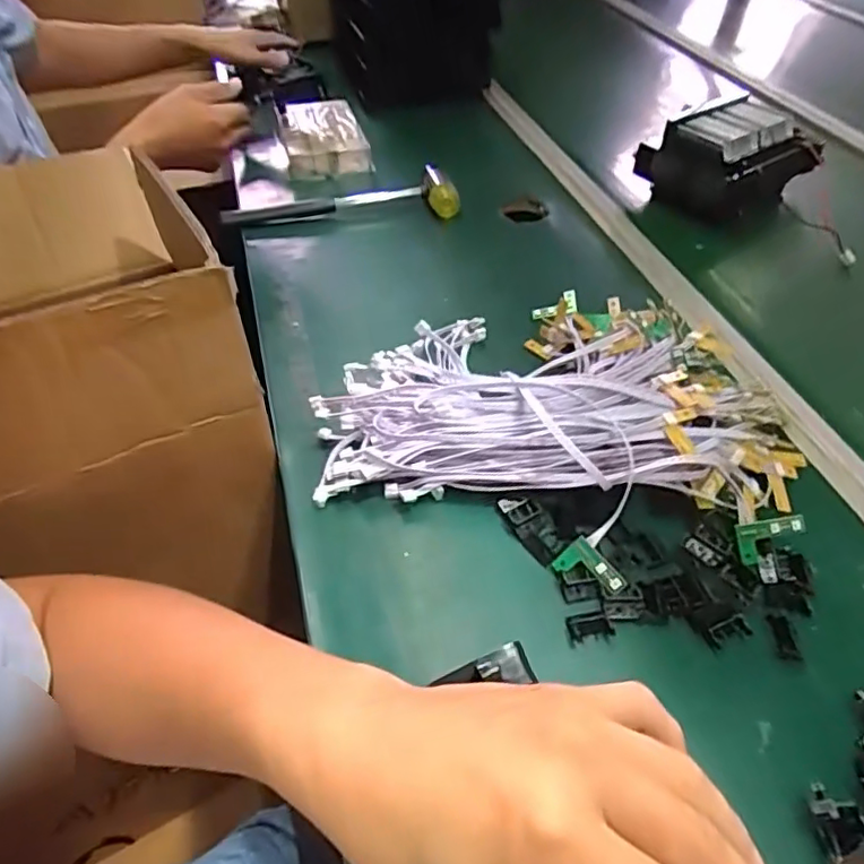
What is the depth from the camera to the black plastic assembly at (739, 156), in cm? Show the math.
Edge pixels: (663, 201), (778, 110)
Physical size across the view ≈ 17.7 cm
Size in pixels = √((778 − 663)² + (201 − 110)²) = 147 px
Focal length ≈ 640 px
Distance from the camera = focal length × physical size / size in pixels = 640 × 17.7 / 147 = 77.1 cm
